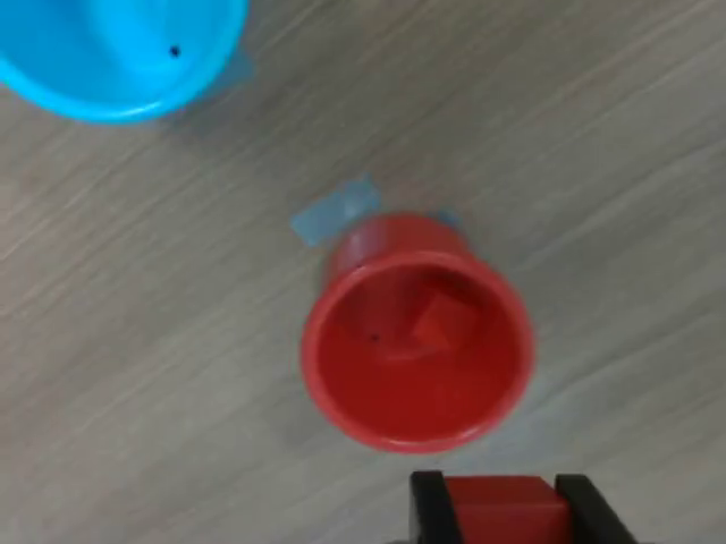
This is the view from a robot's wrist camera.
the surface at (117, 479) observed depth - 390mm.
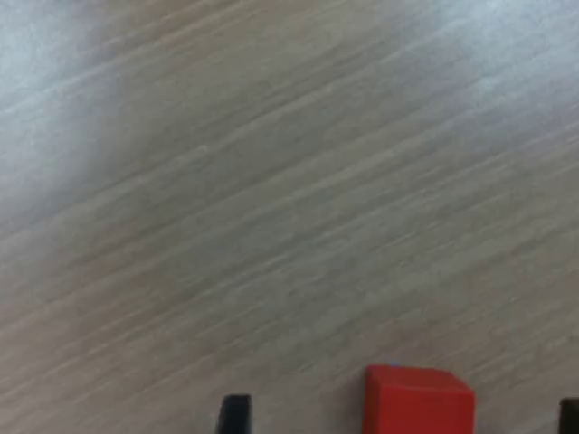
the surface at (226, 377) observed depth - 172mm.
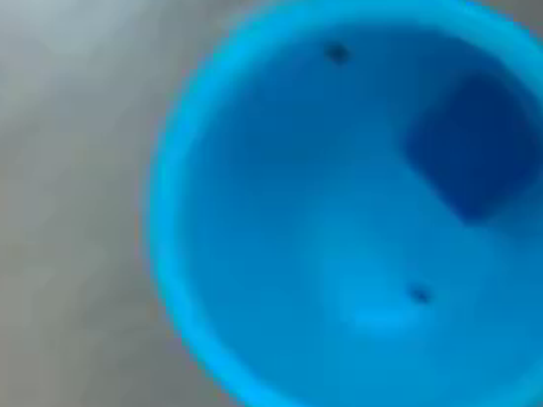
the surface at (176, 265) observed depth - 261mm.
